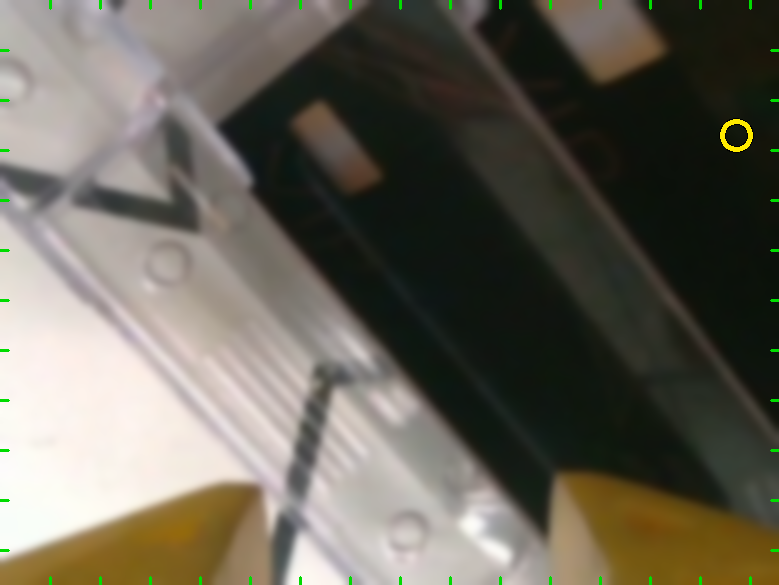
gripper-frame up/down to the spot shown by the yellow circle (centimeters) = up by 4.0
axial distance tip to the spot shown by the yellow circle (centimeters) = 0.8
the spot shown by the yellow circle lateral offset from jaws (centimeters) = right by 3.0
